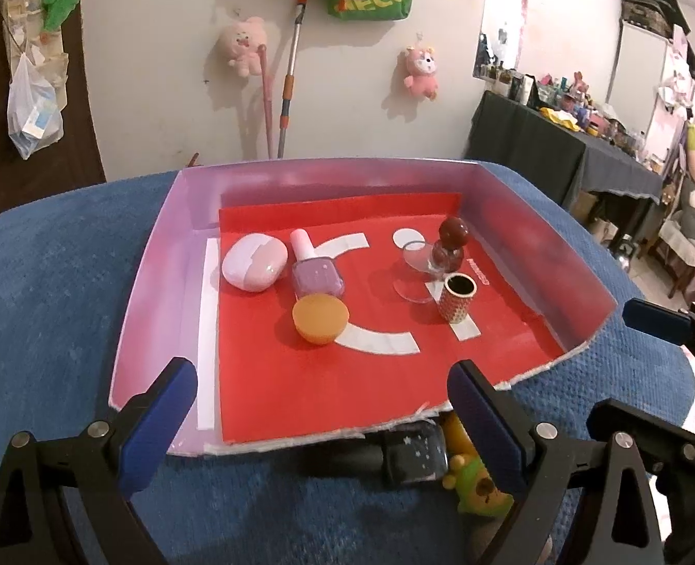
Query: Please report the distance between the lens and pixel (x=191, y=199).
[a] 185 mm
[b] 263 mm
Result: b
Query: Distance of pixel (x=483, y=437) from the lens?
[a] 118 mm
[b] 81 mm
Result: b
Query: Please report the distance between the lens and pixel (x=239, y=123).
[a] 1155 mm
[b] 650 mm
[c] 365 mm
Result: a
Query: Quick one: depth of pixel (x=343, y=468)?
[a] 72 mm
[b] 146 mm
Result: b
Query: Is the distance from the camera to pixel (x=250, y=466) smaller than the distance from the camera to pixel (x=127, y=71)?
[a] No
[b] Yes
Result: b
